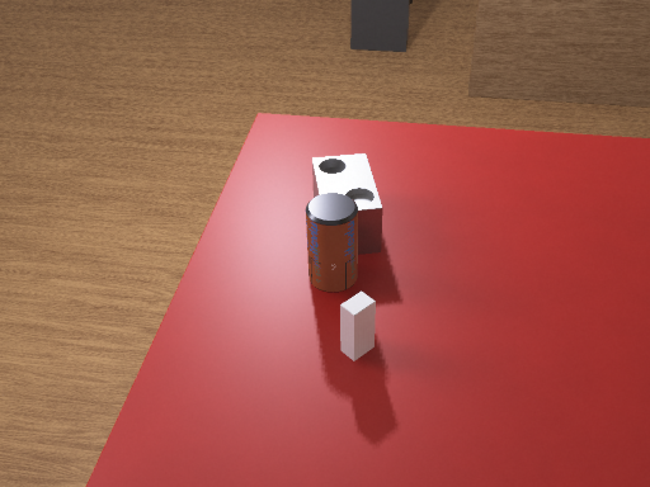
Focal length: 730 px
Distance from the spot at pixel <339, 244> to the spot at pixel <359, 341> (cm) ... 12.8
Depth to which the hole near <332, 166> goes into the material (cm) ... 1.6
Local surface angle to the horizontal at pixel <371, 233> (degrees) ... 90
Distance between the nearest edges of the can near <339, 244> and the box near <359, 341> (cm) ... 8.1
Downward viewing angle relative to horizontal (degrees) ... 40
